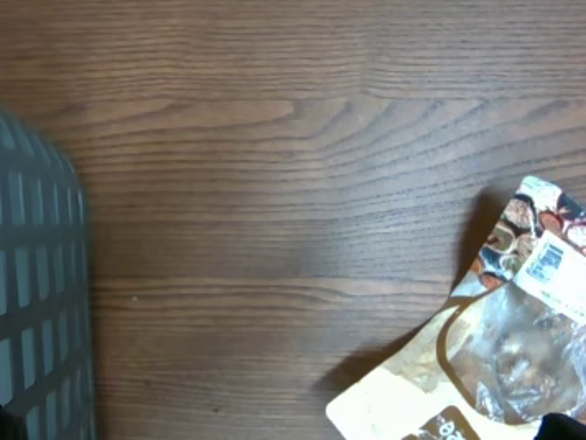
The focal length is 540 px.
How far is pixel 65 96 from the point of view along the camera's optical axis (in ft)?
1.230

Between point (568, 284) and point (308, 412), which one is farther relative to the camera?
point (308, 412)

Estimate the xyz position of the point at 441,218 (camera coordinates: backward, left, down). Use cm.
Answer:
(-37.3, -10.2, -0.1)

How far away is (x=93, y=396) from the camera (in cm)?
34.4

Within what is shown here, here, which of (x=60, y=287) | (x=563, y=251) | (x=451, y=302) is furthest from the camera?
(x=451, y=302)

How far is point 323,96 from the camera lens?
0.374 meters

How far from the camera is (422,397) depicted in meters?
0.324

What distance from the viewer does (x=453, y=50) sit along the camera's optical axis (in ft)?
1.228

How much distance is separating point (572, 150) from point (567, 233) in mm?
76

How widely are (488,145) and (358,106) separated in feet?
0.305

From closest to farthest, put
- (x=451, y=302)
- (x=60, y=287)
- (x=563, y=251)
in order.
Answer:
(x=60, y=287), (x=563, y=251), (x=451, y=302)

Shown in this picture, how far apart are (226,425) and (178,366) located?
54mm

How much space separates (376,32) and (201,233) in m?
0.183

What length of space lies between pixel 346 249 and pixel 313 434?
0.133 m

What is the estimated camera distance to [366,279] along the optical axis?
1.224 ft

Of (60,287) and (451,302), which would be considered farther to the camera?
(451,302)

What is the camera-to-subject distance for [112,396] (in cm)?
37.4

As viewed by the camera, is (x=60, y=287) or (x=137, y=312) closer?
(x=60, y=287)

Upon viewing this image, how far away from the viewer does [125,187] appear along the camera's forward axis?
1.228 feet

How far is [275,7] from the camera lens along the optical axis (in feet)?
1.230

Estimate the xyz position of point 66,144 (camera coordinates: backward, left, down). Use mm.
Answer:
(-374, 160, -53)

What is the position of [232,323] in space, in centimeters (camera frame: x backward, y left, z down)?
(-37.4, 4.3, 7.3)

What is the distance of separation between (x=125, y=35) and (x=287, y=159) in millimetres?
142
